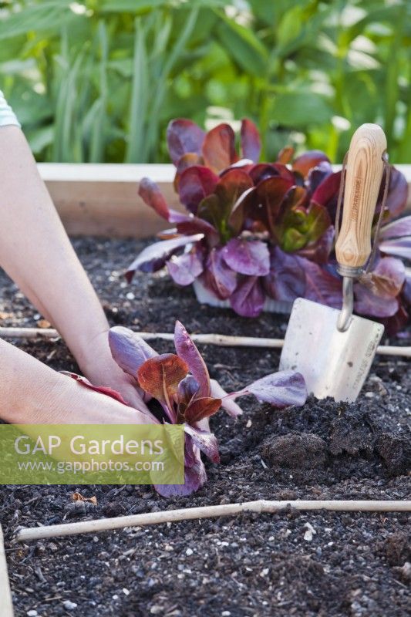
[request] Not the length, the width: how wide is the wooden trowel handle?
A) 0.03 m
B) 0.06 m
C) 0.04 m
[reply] A) 0.03 m
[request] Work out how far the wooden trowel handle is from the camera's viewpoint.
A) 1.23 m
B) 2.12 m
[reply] A) 1.23 m
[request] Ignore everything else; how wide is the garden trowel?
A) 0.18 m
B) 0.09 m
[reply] B) 0.09 m
